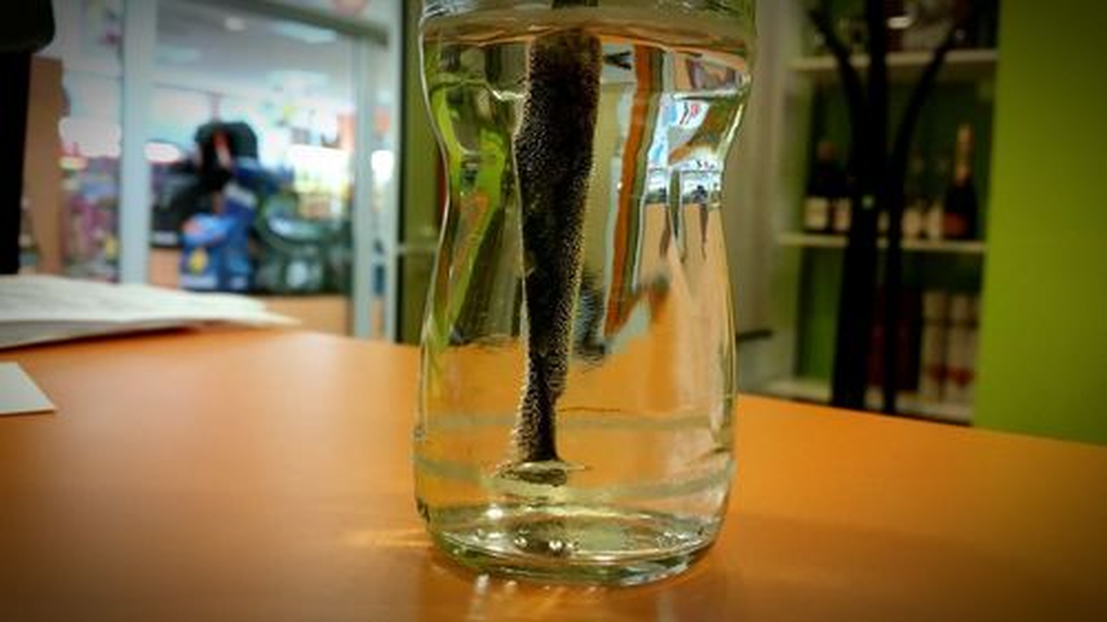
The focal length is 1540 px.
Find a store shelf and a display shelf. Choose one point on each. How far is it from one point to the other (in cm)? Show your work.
Store shelf: at (884, 244), depth ~ 430.6 cm
Display shelf: at (871, 399), depth ~ 430.1 cm
Offset across the image ~ 43.4 cm
Depth offset = 430.6 - 430.1 = 0.5 cm
Total distance = sqrt(offset across the image**2 + depth offset**2) = sqrt(43.4**2 + 0.5**2) = 43.4 cm
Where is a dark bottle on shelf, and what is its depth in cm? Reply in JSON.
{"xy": [961, 191], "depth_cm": 416.5}
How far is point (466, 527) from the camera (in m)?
1.828
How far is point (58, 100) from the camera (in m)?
5.157
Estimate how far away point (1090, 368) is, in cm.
372.9
